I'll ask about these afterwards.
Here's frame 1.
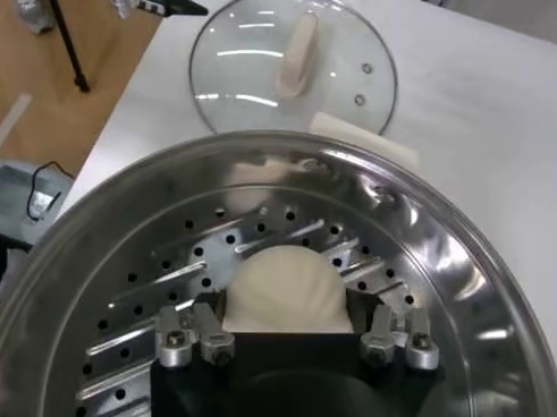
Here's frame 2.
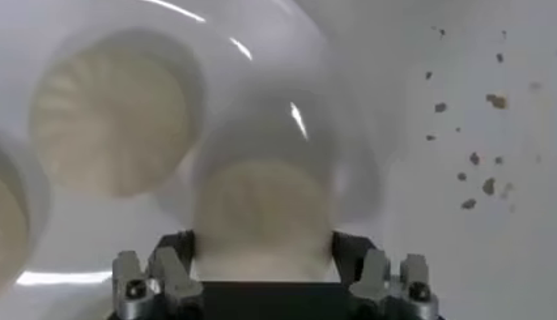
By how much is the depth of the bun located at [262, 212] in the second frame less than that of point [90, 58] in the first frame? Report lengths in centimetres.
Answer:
113.3 centimetres
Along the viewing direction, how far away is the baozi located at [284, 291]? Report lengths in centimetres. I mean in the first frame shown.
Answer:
23.6 centimetres
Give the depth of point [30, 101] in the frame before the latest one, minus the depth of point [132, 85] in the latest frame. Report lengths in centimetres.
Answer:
107.1 centimetres
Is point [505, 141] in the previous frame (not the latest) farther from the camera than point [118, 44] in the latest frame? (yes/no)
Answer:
yes
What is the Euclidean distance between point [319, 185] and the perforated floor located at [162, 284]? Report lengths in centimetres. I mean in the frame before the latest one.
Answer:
13.2 centimetres
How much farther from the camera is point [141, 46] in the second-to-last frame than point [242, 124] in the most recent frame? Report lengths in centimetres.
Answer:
116.3 centimetres
